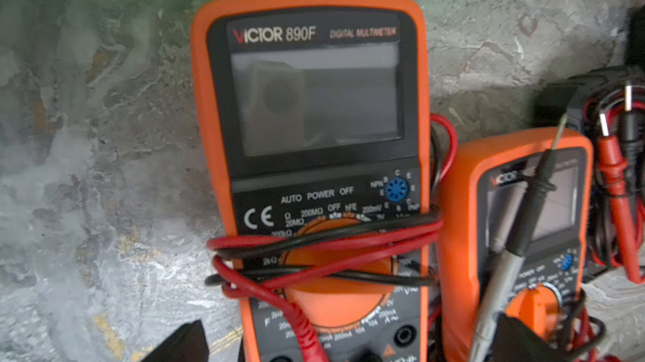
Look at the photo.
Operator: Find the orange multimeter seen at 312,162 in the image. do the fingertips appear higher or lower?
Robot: The fingertips are lower in the image.
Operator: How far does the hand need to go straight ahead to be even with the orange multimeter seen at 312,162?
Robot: 1.3 in or so.
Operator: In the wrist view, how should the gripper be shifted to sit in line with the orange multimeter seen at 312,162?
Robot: 0.5 in to the left and 1.5 in up, then it's aligned.
